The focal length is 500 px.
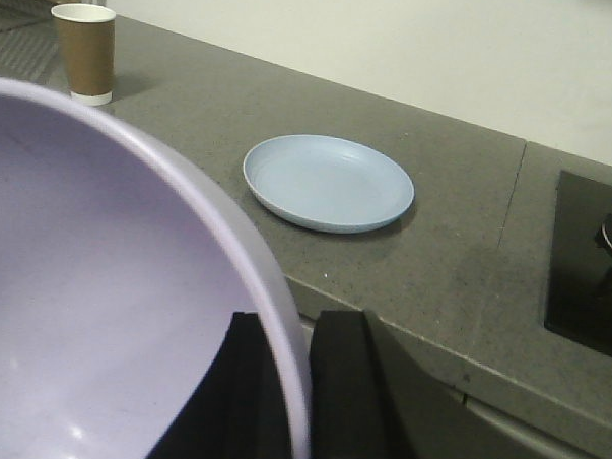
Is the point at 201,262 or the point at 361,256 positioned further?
the point at 361,256

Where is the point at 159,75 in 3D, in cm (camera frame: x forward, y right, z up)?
(92.5, -27.0, 28.5)

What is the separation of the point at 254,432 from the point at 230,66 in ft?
3.362

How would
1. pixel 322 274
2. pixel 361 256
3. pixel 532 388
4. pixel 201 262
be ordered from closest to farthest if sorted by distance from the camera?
pixel 201 262
pixel 532 388
pixel 322 274
pixel 361 256

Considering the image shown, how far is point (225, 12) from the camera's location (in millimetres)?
1084

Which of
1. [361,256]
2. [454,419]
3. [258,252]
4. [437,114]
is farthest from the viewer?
[437,114]

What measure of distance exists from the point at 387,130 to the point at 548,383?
52.2 centimetres

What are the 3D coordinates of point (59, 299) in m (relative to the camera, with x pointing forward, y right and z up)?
(0.156, -0.076, -0.021)

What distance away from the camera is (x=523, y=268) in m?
0.597

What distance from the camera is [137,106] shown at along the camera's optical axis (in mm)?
806

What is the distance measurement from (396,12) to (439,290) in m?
0.607

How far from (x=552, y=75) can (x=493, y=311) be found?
1.751ft

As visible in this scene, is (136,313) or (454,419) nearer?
(454,419)

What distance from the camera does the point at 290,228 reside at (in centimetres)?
58.9

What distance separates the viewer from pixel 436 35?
91.3 cm

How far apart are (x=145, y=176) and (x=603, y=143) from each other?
37.22 inches

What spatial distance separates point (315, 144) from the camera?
0.734 m

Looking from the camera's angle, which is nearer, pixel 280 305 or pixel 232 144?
pixel 280 305

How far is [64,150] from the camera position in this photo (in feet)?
0.405

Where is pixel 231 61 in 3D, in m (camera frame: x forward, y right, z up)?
(1.055, -0.156, 0.356)

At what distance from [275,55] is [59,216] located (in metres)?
1.006

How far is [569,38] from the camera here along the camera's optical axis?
32.50 inches

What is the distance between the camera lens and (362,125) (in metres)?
0.874
